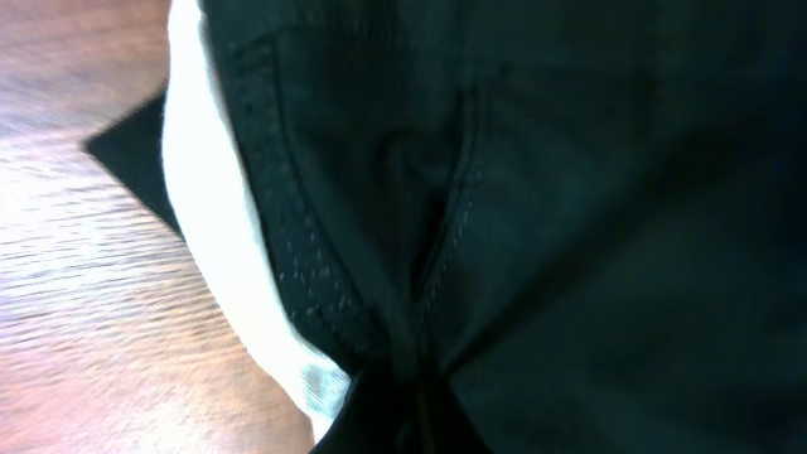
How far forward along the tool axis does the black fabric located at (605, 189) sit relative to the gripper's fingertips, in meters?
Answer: Around 0.064 meters
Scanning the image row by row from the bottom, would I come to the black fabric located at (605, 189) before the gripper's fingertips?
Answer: No
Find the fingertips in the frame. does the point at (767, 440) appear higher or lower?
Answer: Lower
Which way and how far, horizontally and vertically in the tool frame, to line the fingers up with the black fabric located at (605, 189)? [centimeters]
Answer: 7.2 centimeters to the right and 2.3 centimeters up
